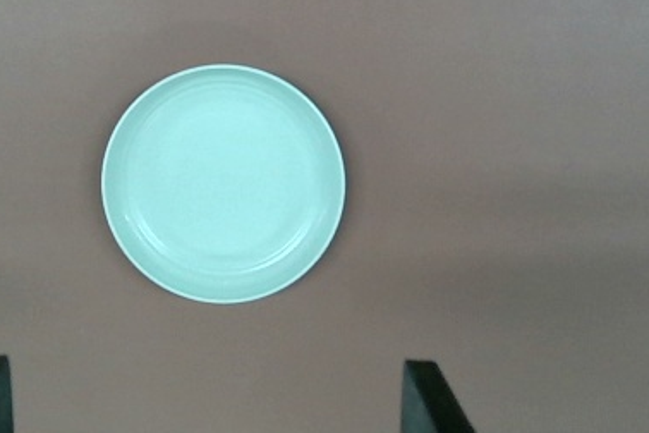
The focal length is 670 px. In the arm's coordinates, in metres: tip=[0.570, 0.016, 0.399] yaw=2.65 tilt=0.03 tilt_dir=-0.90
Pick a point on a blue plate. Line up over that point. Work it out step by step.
Blue plate: pixel (224, 164)
Where the gripper would land: (252, 155)
Error right in the image ≈ -0.024 m
Error up in the image ≈ -0.007 m
Image right, in the arm's axes = (cos(yaw), sin(yaw)) = (cos(2.65), sin(2.65)) = (-0.882, 0.472)
Image up, in the arm's axes = (-sin(yaw), cos(yaw)) = (-0.472, -0.882)
Move = error right × image right + error up × image up = -0.024 × (-0.882, 0.472) + (-0.007) × (-0.472, -0.882) = (0.024, -0.005) m
Goal = tip + move = (0.570, 0.016) + (0.024, -0.005) = (0.594, 0.011) m
Distance to move = √(0.024² + (-0.005)²) = 0.025 m
Already lined up (within 0.02 m)? 0.025 ≥ 0.02, so no
